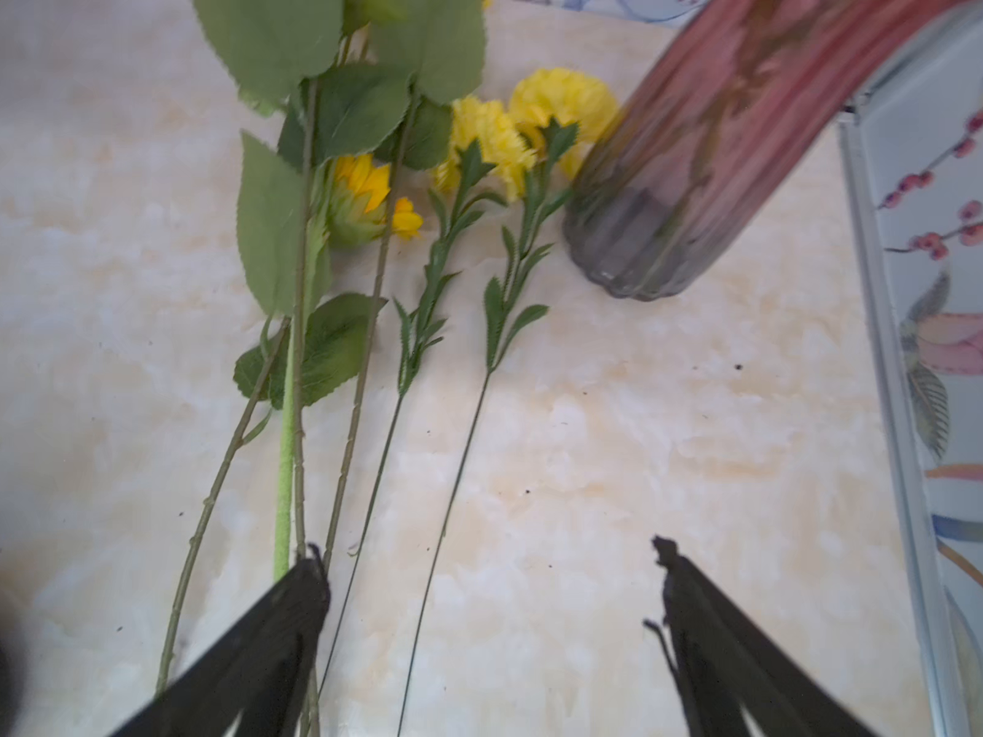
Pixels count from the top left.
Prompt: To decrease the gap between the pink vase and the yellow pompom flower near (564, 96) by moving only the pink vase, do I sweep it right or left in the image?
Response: left

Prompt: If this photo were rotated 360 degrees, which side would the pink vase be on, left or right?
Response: right

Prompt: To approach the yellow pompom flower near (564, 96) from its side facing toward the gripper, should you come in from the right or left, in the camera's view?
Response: left

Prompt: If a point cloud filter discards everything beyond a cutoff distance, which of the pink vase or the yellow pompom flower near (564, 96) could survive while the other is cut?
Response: the pink vase

